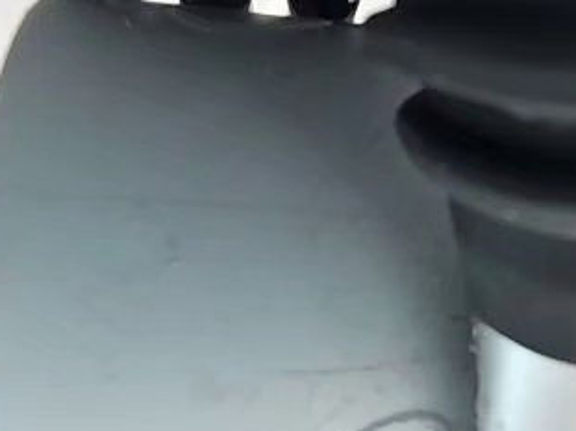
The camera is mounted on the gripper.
Q1. Please determine how far apart the spot at column 530, row 344 and the spot at column 563, row 89 are. (in inches)
A1. Around 1.2 inches.

Q2. From where this photo was taken, how far away is the spot at column 530, row 344, in inches?
A2. Around 2.5 inches.

Q3. 1.7 inches — is the spot at column 80, row 409 closer than that to the camera? Return a boolean.
A3. False

Q4. Are the camera and the spot at column 304, row 160 separated by more than 1.9 inches? Return a boolean.
A4. True

Q5. How far does the spot at column 99, row 346 lie from the point of view of this shot, in inches?
A5. Around 3.2 inches.

